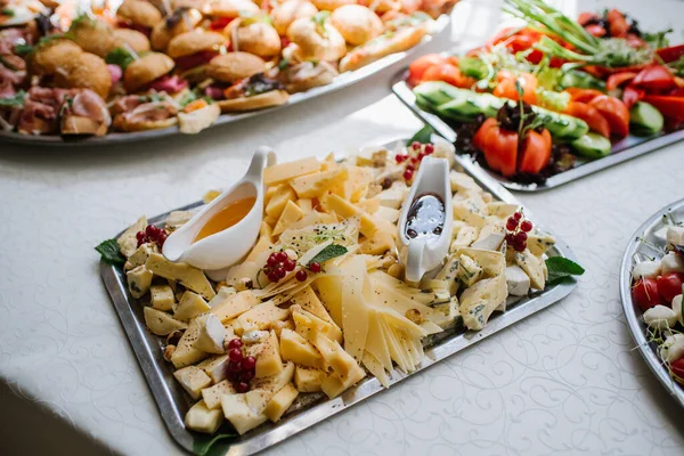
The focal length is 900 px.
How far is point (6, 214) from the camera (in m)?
0.94
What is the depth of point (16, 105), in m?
1.01
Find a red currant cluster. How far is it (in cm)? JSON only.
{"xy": [285, 267], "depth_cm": 76.9}
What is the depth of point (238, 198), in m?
0.84
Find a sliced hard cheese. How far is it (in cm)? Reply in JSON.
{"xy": [180, 275], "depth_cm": 79.6}
